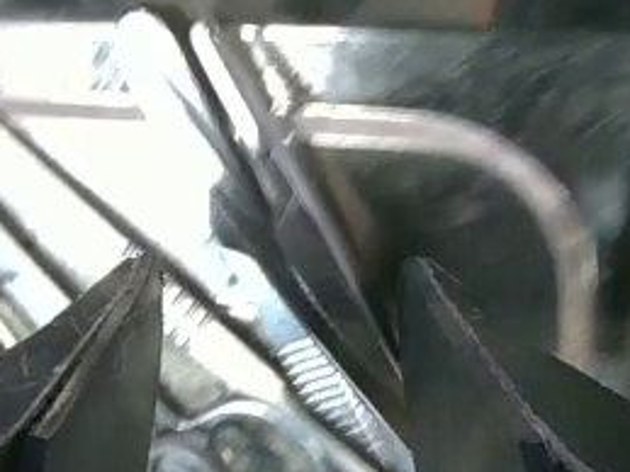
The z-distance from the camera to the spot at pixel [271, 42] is 14.2 centimetres.
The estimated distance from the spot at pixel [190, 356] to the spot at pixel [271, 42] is 6.2 centimetres.
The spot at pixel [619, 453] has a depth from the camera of 7.6 centimetres.
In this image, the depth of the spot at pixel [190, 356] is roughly 17.4 centimetres.
